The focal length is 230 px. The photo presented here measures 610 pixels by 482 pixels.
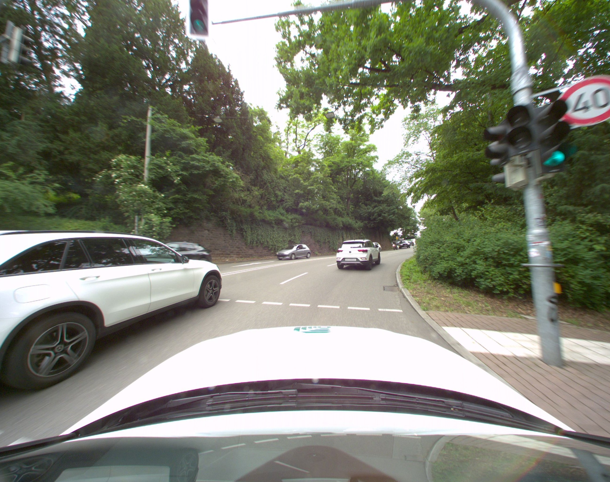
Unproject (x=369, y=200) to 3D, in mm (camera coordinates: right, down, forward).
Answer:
(10882, -7000, 41224)

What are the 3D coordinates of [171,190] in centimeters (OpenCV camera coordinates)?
(-874, -311, 1452)

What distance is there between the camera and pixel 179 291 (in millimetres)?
4309

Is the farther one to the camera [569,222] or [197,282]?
[569,222]

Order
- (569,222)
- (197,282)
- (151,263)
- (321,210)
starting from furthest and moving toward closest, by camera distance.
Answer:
(321,210)
(569,222)
(197,282)
(151,263)

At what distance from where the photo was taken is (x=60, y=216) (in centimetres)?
1552

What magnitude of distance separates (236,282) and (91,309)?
18.5ft

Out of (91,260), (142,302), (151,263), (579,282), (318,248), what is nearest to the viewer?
(91,260)

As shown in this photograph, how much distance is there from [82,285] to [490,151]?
549 cm

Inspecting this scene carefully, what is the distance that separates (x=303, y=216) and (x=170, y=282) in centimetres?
2507

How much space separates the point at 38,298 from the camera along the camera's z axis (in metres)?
2.30

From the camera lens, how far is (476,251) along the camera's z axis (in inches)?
247

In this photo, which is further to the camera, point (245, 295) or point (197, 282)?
point (245, 295)

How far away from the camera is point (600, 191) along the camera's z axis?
555 cm

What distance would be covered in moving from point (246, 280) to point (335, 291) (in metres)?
3.73

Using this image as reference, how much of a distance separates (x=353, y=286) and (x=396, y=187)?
18.2m

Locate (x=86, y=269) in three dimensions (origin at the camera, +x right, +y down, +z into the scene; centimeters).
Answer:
(-274, 36, 280)

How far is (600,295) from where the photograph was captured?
5.53 metres

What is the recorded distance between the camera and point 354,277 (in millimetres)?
9361

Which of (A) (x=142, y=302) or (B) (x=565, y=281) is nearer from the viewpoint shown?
(A) (x=142, y=302)

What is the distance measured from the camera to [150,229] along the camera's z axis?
1373 centimetres

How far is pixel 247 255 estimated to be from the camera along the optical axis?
21.1m

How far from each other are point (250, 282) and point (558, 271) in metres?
8.51
